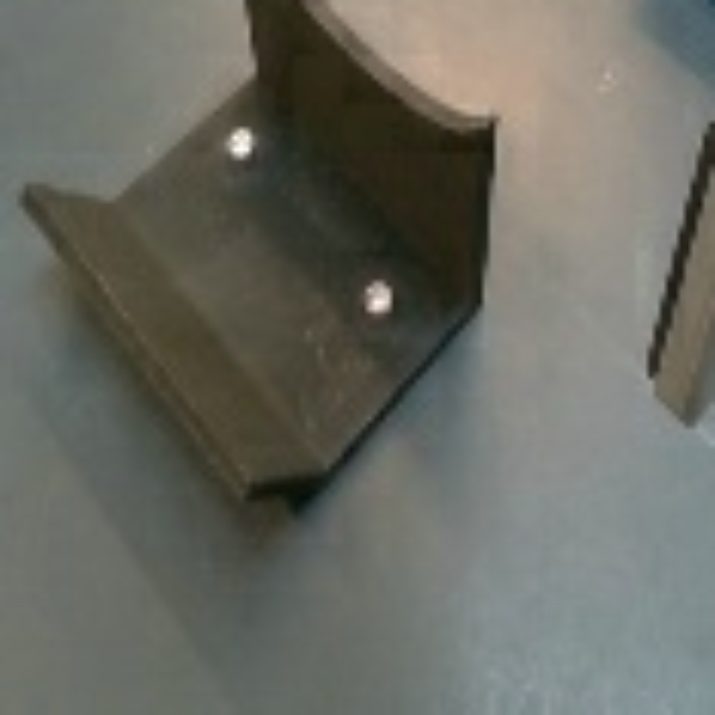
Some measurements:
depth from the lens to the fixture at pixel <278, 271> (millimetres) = 345
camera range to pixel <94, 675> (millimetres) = 298
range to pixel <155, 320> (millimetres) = 316
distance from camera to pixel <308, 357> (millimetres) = 330
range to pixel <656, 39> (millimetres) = 392
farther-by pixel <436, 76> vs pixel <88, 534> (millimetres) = 73
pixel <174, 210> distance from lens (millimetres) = 359
